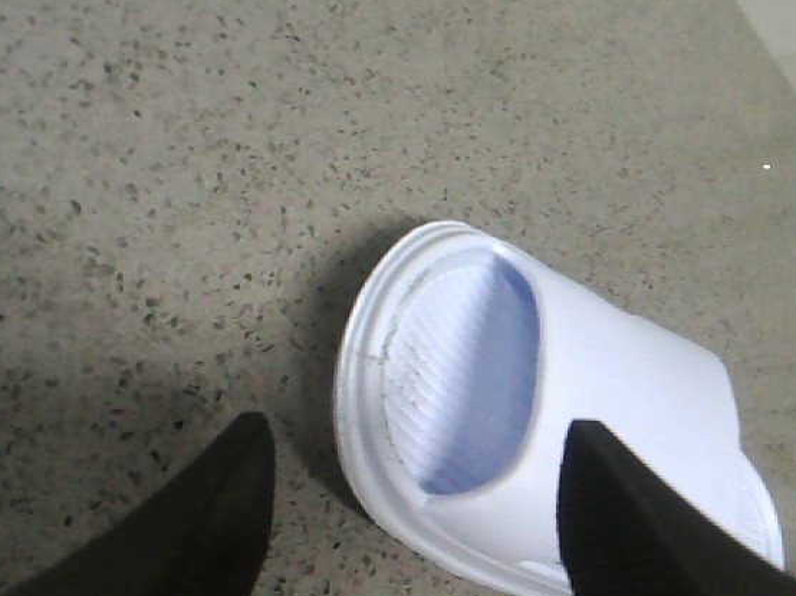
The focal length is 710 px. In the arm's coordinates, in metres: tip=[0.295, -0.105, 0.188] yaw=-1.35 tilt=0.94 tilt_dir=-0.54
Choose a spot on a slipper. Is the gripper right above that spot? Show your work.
Slipper: at (476, 351)
Spot straight below the gripper: (206, 461)
Gap right in the image ≈ 0.072 m
Gap up in the image ≈ 0.032 m
Image right, in the arm's axes = (cos(yaw), sin(yaw)) = (cos(-1.35), sin(-1.35)) = (0.219, -0.976)
Image up, in the arm's axes = (-sin(yaw), cos(yaw)) = (0.976, 0.219)
Move = gap right * image right + gap up * image up = 0.072 * (0.219, -0.976) + 0.032 * (0.976, 0.219) = (0.047, -0.063) m
Goal = tip + move = (0.295, -0.105) + (0.047, -0.063) = (0.342, -0.168) m
Distance to move = sqrt(0.047^2 + (-0.063)^2) = 0.079 m
Lined up (within 0.02 m)? 0.079 >= 0.02, so no
